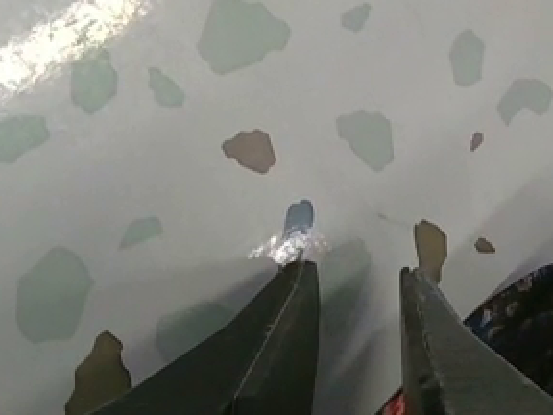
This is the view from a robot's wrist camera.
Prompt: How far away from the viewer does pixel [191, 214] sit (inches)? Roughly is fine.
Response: I'd say 6 in.

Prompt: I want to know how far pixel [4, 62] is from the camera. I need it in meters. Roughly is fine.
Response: It's roughly 0.13 m from the lens.

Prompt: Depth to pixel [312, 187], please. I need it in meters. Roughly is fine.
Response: That's 0.16 m.

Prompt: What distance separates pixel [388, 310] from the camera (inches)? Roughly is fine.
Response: I'd say 6 in.

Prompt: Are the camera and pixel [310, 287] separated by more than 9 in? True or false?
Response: false

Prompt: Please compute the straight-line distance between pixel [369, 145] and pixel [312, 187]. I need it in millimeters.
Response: ~17 mm

